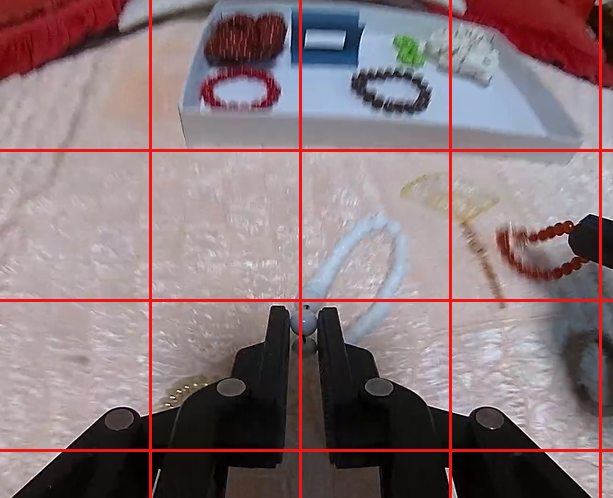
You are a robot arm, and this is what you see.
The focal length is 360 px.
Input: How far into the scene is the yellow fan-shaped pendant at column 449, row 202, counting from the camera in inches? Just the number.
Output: 9.0
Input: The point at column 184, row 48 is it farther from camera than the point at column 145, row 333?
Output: Yep.
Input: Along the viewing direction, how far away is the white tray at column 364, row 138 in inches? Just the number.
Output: 9.4
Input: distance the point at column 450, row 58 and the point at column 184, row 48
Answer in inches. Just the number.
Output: 10.6
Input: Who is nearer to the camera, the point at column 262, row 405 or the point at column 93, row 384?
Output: point at column 262, row 405
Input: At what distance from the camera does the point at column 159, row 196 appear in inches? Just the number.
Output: 8.3
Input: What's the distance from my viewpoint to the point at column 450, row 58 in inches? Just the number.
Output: 12.0
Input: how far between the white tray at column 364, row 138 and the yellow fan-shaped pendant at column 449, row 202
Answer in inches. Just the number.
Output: 2.9
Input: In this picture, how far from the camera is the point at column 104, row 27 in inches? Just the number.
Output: 12.3
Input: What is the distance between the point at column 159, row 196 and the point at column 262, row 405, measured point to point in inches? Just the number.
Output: 6.9
